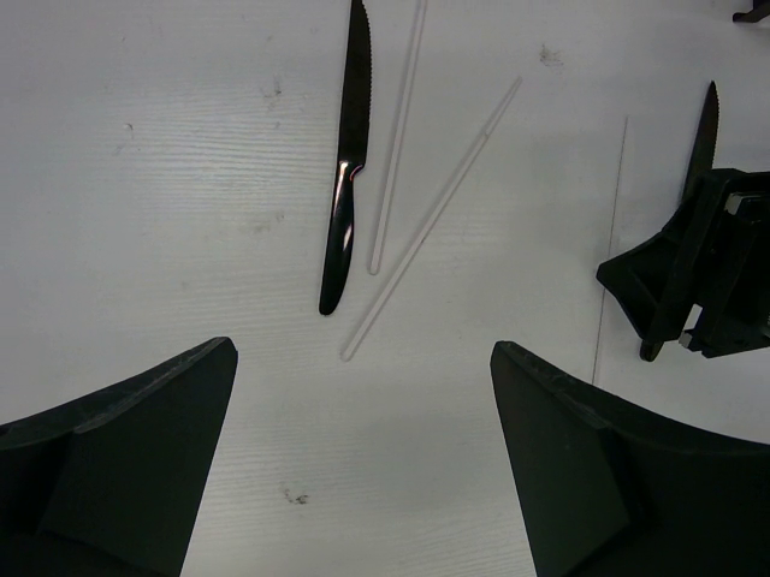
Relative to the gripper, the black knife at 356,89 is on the left.
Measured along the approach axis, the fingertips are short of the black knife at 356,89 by twenty-two centimetres.
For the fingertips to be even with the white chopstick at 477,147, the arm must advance twenty-one centimetres.
